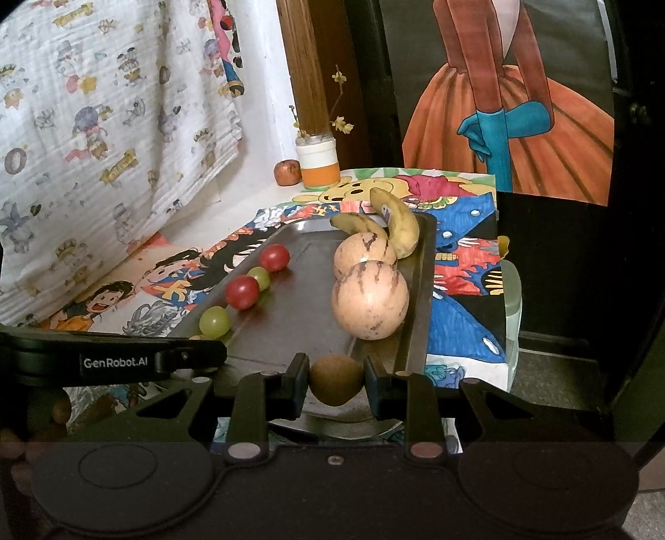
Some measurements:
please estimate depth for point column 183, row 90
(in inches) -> Roughly 16.6 in.
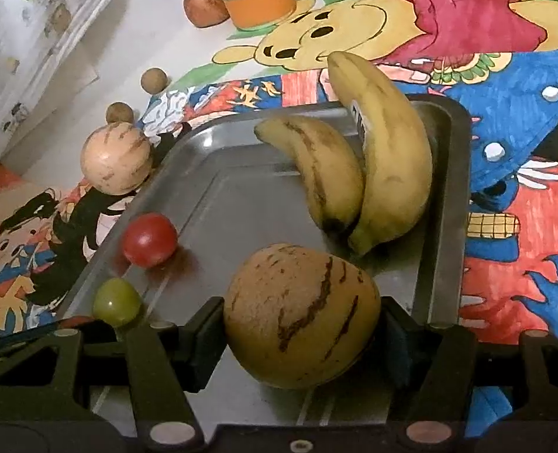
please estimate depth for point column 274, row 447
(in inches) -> Roughly 2.2 in.
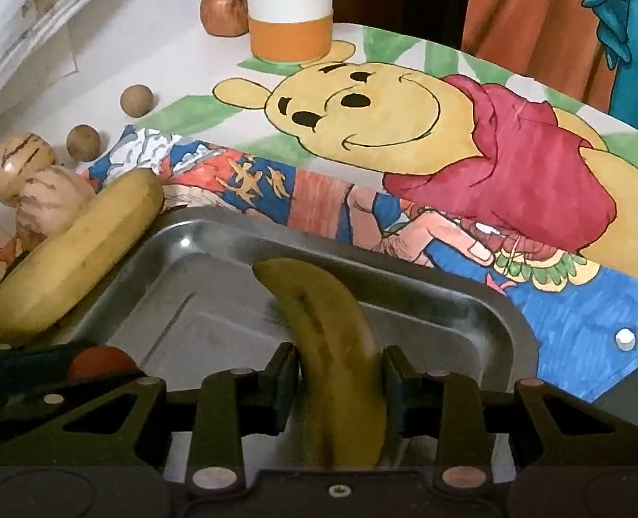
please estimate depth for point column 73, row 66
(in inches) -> Roughly 12.9 in.
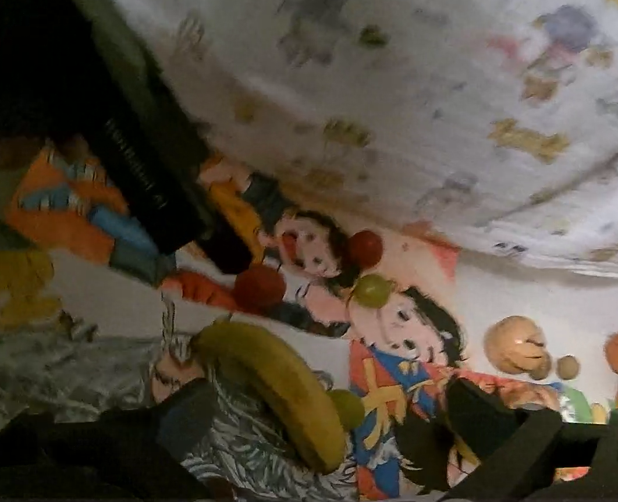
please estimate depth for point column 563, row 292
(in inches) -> Roughly 18.4 in.
